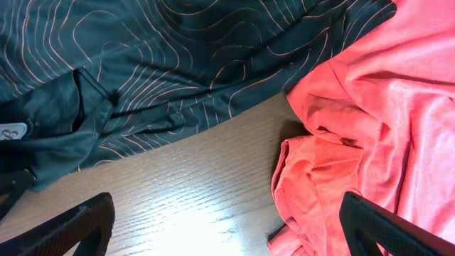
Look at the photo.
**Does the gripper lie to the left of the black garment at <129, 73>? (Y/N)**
N

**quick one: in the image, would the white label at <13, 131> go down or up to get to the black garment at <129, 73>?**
up

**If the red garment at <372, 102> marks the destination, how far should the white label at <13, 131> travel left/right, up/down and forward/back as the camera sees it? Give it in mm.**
397 mm to the right; 32 mm up; 4 mm forward

